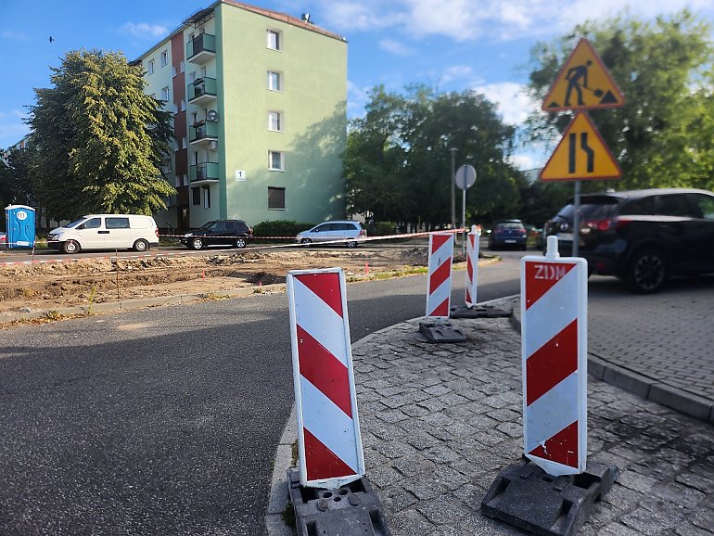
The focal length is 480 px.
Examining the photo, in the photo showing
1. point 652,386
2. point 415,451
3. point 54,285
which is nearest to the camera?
point 415,451

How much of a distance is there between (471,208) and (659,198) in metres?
29.5

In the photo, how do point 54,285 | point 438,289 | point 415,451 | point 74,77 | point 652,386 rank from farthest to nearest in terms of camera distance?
point 74,77 > point 54,285 > point 438,289 > point 652,386 > point 415,451

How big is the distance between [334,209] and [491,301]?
3077cm

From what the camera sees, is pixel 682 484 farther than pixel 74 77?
No

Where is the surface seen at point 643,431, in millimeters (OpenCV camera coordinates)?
(2057, 1173, 3457)

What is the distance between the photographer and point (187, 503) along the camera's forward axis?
2643mm

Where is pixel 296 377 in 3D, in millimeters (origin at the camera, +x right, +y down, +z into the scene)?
(-315, 570, 2502)

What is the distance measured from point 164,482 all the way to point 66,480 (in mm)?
583

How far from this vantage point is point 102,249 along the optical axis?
80.1 feet

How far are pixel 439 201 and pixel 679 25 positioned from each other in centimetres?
1907

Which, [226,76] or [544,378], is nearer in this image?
[544,378]

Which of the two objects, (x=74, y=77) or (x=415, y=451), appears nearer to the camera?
(x=415, y=451)

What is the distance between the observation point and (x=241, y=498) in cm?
269

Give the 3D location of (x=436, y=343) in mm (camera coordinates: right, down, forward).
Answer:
(973, 928, 5922)

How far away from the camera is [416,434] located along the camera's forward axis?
3424 mm

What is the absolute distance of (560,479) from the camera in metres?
2.60

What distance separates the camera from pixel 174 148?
129 ft

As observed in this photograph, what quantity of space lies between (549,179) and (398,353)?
8.11 ft

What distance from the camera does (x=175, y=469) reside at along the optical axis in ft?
9.82

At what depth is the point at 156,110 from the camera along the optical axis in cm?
3544

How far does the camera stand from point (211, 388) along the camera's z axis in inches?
174

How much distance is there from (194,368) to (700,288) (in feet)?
30.9
